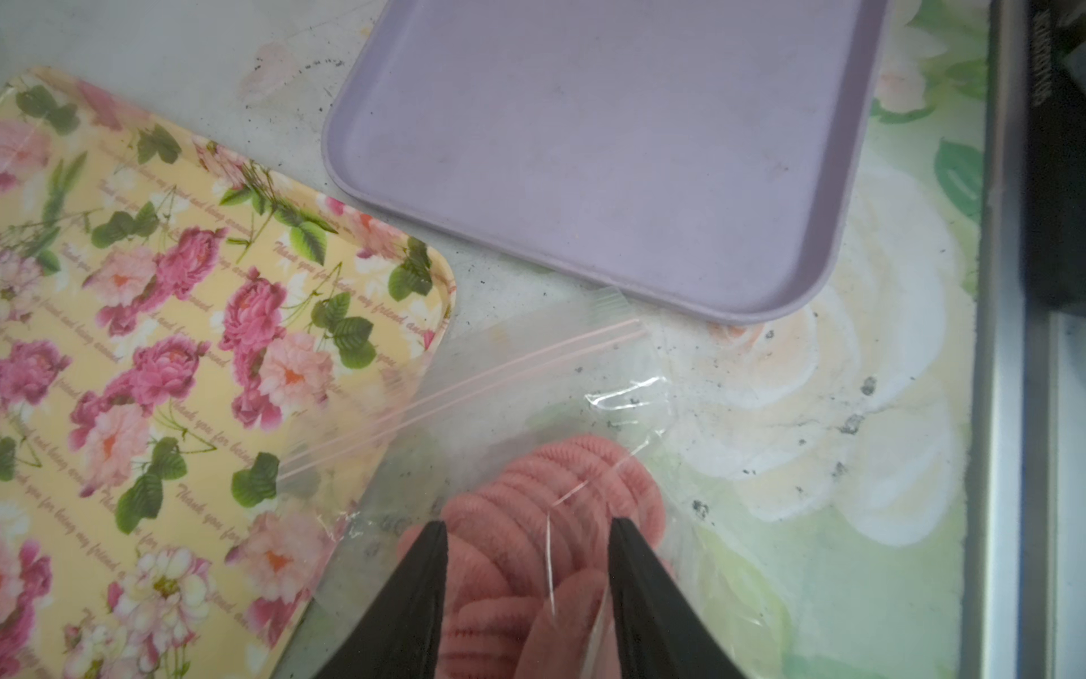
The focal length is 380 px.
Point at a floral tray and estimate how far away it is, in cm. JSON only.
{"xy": [176, 295], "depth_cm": 17.9}
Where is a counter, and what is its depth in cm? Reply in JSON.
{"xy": [852, 381], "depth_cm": 13.8}
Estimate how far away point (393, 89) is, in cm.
19.4
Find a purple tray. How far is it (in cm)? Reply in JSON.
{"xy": [588, 148], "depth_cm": 17.3}
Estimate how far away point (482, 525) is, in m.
0.11
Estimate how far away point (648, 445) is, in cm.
14.2
